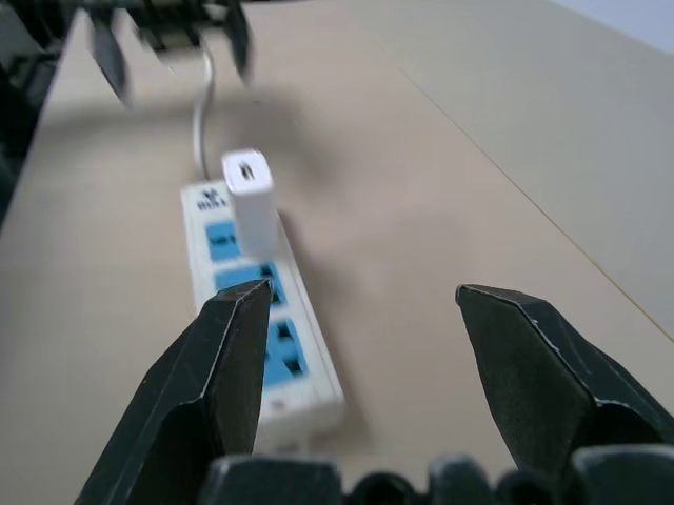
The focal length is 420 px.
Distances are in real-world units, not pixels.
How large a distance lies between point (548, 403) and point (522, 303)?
0.059 ft

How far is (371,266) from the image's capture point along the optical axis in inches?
11.03

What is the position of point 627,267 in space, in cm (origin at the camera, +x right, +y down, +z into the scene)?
(20.7, 1.1, 28.9)

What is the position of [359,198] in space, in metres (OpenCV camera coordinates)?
(0.023, -0.042, 0.330)

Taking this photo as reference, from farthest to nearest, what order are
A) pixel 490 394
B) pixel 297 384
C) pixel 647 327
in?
pixel 647 327
pixel 297 384
pixel 490 394

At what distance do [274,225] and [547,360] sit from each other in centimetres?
17.5

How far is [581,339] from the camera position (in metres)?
0.068

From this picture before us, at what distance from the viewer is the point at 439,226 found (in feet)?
1.020

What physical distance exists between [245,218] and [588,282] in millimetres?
229

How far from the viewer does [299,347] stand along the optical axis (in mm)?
199

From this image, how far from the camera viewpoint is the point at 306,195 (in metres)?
0.328

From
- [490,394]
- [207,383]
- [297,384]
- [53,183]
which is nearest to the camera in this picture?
[207,383]

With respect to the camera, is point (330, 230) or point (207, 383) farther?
point (330, 230)

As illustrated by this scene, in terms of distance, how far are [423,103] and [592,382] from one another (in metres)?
0.435

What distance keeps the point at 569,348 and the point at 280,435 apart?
0.506 ft

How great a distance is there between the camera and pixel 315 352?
0.651 ft

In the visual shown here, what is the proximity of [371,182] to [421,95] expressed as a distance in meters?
0.183

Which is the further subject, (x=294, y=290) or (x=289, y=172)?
(x=289, y=172)

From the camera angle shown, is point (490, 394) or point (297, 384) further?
point (297, 384)

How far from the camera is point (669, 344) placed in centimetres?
24.6

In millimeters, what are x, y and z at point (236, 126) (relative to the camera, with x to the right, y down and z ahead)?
(-89, -118, 392)

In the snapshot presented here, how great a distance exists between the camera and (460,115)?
43.4 centimetres

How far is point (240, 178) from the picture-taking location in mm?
209
